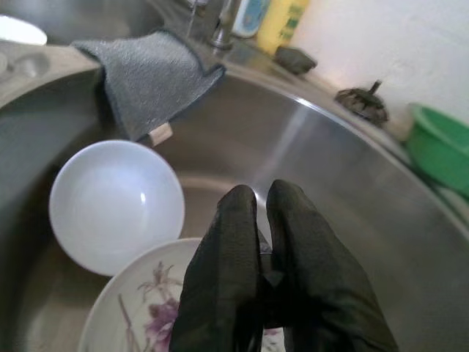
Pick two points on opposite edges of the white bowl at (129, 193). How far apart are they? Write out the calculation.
True size: about 12.6 cm
Opposite edges: (55, 236), (172, 169)
Apparent size = sqrt((172 - 55)^2 + (236 - 169)^2) = 135 px
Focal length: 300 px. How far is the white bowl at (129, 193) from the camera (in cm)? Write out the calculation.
Depth = focal length * true size / apparent size = 300 * 12.6 / 135 = 28.0 cm
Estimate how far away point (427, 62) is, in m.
0.365
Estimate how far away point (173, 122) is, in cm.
33.1
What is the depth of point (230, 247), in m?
0.062
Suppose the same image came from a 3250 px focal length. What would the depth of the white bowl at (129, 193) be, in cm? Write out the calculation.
Depth = focal length * true size / apparent size = 3250 * 12.6 / 135 = 303.3 cm
